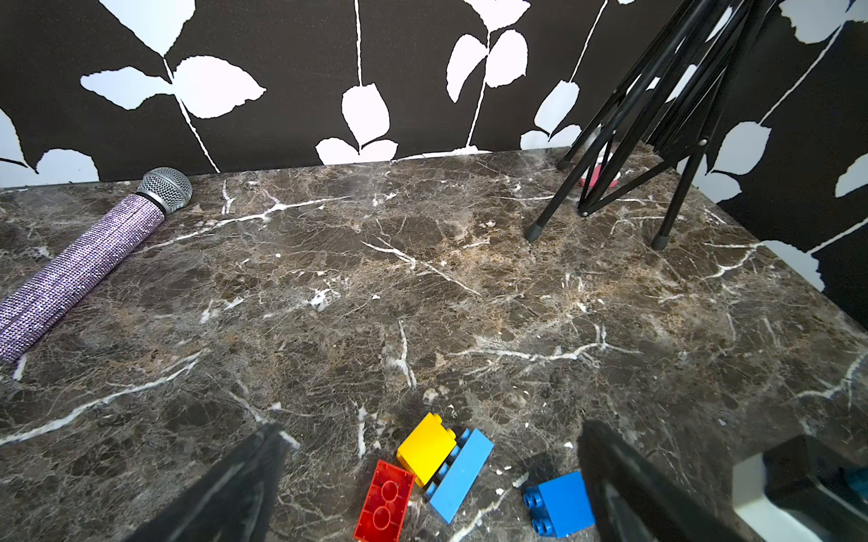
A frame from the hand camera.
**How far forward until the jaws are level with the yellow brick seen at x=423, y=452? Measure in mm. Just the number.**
91

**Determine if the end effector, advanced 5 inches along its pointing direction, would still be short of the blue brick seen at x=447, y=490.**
no

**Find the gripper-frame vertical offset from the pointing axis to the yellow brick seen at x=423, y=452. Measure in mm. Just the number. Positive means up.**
-149

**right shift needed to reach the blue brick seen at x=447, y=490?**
yes

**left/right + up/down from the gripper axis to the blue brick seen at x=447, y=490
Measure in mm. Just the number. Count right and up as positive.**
16, -160

